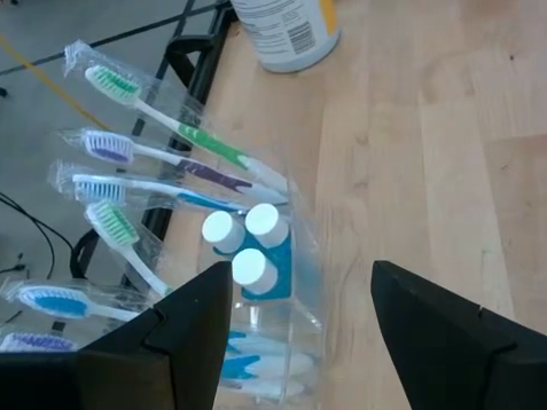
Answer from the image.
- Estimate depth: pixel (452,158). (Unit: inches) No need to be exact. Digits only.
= 12
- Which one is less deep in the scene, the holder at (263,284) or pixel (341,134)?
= holder at (263,284)
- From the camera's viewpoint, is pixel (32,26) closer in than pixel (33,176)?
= No.
